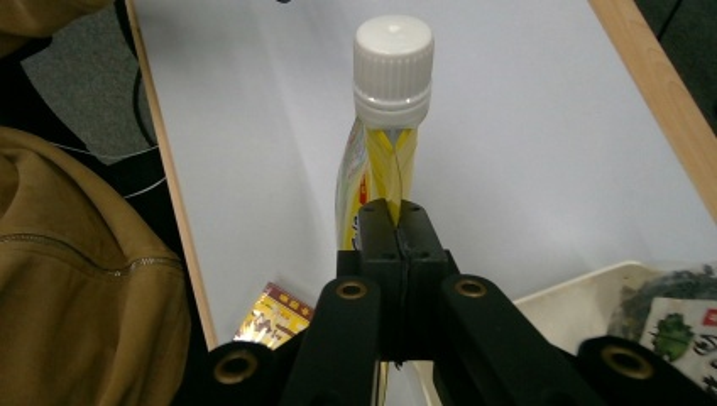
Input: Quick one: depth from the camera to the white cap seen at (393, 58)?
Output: Around 8.4 cm
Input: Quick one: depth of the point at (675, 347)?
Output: Around 23.9 cm
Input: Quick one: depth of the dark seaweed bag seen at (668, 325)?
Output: Around 25.2 cm
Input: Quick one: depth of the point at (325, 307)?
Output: Around 6.7 cm
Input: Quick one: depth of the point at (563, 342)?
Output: Around 34.2 cm
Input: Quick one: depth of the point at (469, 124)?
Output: Around 39.3 cm
